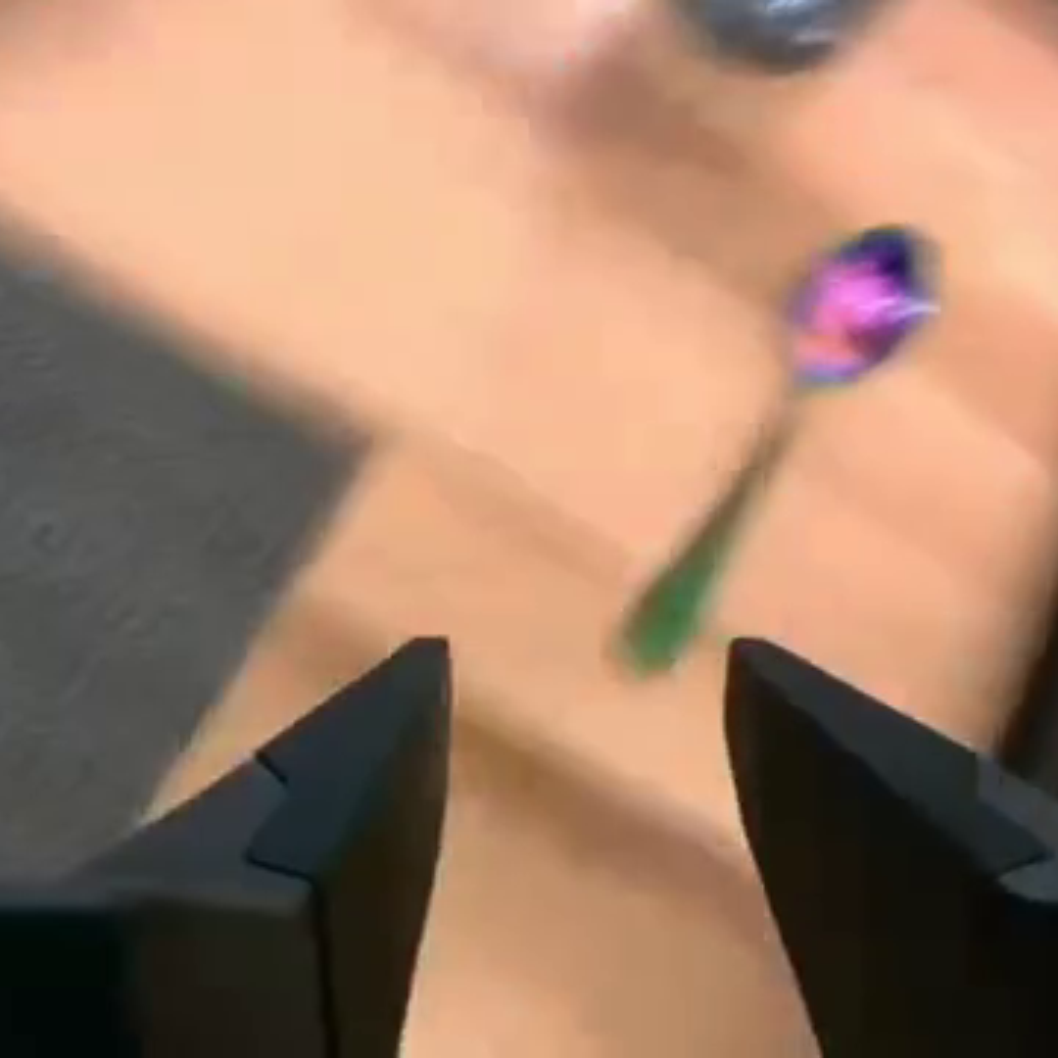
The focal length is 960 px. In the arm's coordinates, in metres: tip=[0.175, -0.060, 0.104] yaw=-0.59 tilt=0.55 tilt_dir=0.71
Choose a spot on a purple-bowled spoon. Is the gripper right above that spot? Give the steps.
Purple-bowled spoon: pixel (783, 442)
Where the gripper would land: (492, 693)
Offset right in the picture ≈ 0.080 m
Offset up in the picture ≈ 0.068 m
Picture right, in the arm's axes = (cos(yaw), sin(yaw)) = (cos(-0.59), sin(-0.59)) = (0.831, -0.556)
Picture up, in the arm's axes = (-sin(yaw), cos(yaw)) = (0.556, 0.831)
Move = offset right × picture right + offset up × picture up = 0.080 × (0.831, -0.556) + 0.068 × (0.556, 0.831) = (0.104, 0.012) m
New position = tip + move = (0.175, -0.060) + (0.104, 0.012) = (0.279, -0.048) m
Length of the move = √(0.104² + 0.012²) = 0.105 m
Lined up (within 0.02 m)? 0.105 ≥ 0.02, so no
